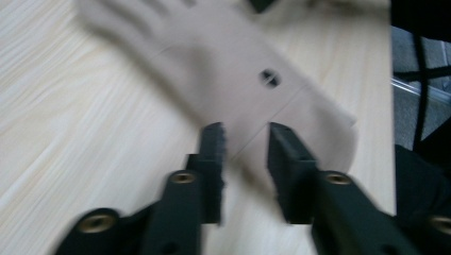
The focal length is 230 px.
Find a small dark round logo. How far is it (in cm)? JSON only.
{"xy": [269, 77], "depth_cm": 17.3}
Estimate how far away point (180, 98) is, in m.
0.18
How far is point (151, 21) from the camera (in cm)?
18.5
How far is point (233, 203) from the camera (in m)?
0.15
